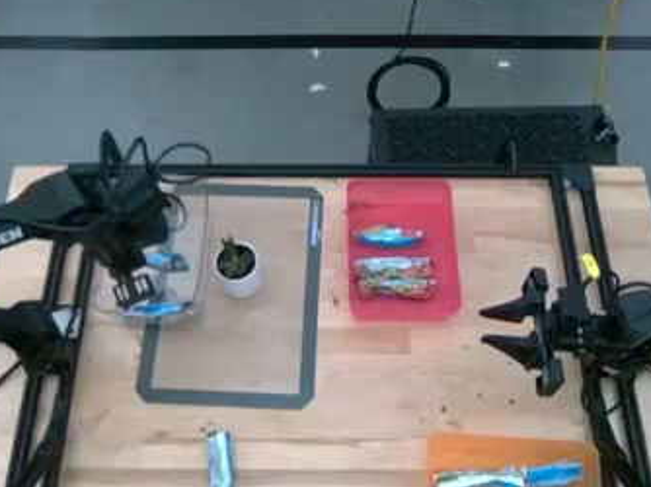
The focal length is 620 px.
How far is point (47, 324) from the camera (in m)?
0.92
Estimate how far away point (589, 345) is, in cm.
84.1
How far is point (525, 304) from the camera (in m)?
0.86
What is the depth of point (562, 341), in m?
0.84
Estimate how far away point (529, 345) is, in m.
0.83
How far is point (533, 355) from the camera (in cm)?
83.3
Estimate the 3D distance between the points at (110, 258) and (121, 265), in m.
0.03
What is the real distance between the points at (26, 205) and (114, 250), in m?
0.16
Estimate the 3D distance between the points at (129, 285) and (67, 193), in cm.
19.5
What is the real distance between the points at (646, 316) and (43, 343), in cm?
82.8
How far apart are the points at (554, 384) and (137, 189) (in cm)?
59.6
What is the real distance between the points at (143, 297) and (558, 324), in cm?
58.1
